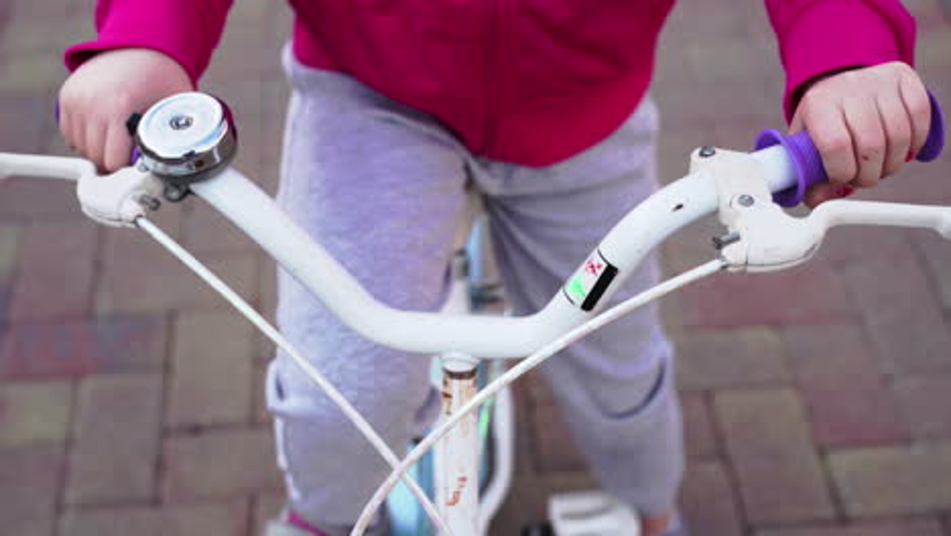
the purple handlebar grip at pixel (815, 159) camera distance: 92 centimetres
depth of the point at (423, 224): 116 centimetres
the bicycle bell distance from lens: 90 centimetres
sensor-to-point at (458, 151) distance: 119 centimetres
est. distance the bicycle bell at pixel (185, 139) to the point at (464, 386): 21 centimetres
3D distance between the point at (458, 151) and the purple handlebar grip at pixel (815, 159): 34 centimetres
the point at (464, 386) z distance from camera: 91 centimetres
